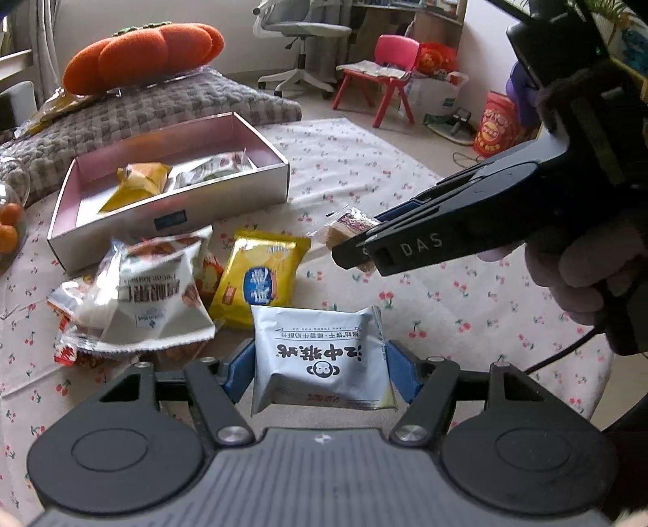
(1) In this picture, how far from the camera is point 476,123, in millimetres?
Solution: Somewhere near 1371 millimetres.
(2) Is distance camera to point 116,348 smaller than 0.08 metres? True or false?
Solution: false
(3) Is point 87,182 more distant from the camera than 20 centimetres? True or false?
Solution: true
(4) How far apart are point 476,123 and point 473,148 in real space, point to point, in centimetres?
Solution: ~21.3 centimetres
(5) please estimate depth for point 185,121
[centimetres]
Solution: That's 38.8 centimetres.
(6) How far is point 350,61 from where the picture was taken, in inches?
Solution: 71.4 inches.
